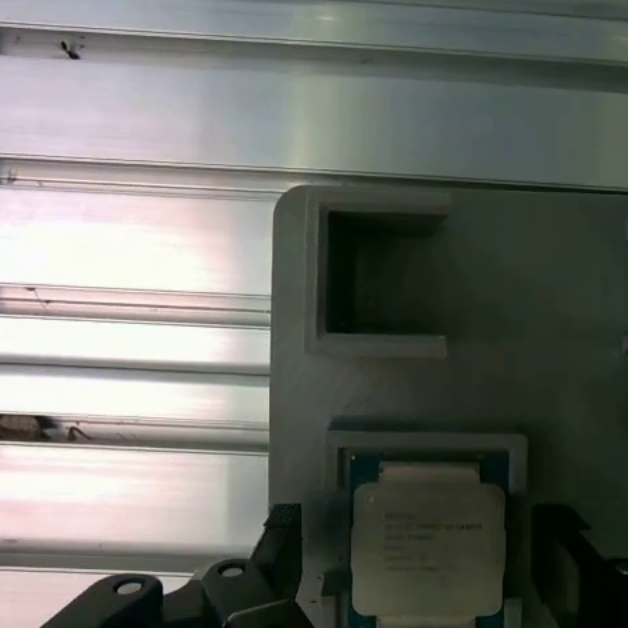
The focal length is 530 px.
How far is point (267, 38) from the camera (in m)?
0.162
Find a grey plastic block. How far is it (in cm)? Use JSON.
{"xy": [562, 282], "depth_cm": 15.9}
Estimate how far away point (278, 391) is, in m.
0.158
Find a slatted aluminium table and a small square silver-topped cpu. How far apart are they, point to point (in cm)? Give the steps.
Slatted aluminium table: pixel (119, 242), depth ~ 16.3 cm
Small square silver-topped cpu: pixel (428, 535), depth ~ 14.6 cm
Difference across the image ~ 12.6 cm
Depth difference = 16.3 - 14.6 = 1.7 cm
Straight-line distance = sqrt(difference across the image**2 + depth difference**2) = sqrt(12.6**2 + 1.7**2) = 12.7 cm
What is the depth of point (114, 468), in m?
0.164
